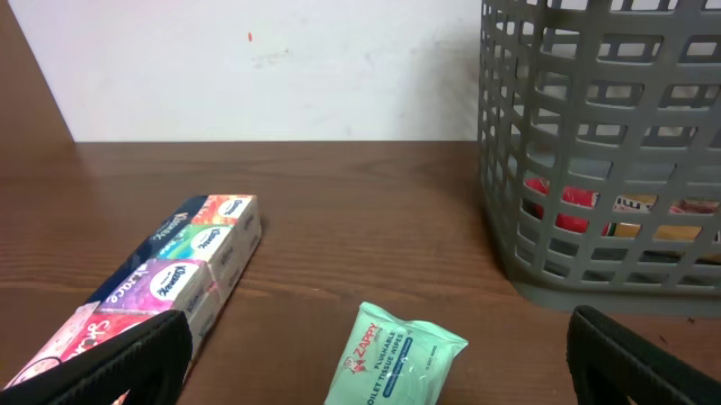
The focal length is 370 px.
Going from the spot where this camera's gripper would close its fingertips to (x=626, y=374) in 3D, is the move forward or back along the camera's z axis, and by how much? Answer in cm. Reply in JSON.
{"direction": "back", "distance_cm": 3.7}

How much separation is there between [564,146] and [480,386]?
170 mm

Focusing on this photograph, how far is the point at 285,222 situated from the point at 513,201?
0.831 ft

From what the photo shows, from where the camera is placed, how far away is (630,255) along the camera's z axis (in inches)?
9.82

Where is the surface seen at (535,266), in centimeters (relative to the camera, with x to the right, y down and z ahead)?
(13.3, 4.9, 28.1)

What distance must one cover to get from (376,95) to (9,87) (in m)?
0.57

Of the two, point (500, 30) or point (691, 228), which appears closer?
point (691, 228)

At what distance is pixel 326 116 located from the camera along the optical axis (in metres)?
0.60

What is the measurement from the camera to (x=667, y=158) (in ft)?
0.67

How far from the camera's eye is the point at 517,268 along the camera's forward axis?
307 millimetres

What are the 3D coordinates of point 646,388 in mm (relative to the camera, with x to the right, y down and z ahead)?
(43, 28, 55)

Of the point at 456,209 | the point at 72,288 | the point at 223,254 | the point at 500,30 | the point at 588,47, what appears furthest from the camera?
the point at 456,209

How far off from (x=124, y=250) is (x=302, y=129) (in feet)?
1.07

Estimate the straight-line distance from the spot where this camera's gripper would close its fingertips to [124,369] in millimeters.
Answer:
52

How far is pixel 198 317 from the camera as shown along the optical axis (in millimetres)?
279

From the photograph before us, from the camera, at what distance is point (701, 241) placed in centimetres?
23.6

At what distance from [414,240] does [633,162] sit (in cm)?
22.0

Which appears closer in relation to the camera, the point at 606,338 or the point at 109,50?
the point at 606,338

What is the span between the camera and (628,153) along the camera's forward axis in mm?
204

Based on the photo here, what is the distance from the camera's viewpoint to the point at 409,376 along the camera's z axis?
0.23 metres

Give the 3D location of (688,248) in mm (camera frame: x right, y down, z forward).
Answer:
(217, 30, 241)

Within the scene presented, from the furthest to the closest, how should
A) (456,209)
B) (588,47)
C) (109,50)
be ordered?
(109,50), (456,209), (588,47)

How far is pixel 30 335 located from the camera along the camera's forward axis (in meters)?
0.30

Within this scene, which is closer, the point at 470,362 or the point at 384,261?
the point at 470,362

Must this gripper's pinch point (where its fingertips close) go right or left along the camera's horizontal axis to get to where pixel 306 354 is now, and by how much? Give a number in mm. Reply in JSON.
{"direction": "left", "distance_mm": 42}

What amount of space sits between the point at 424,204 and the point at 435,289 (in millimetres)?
144

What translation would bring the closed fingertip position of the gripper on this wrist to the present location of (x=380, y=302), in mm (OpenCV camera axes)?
(16, 53, 226)
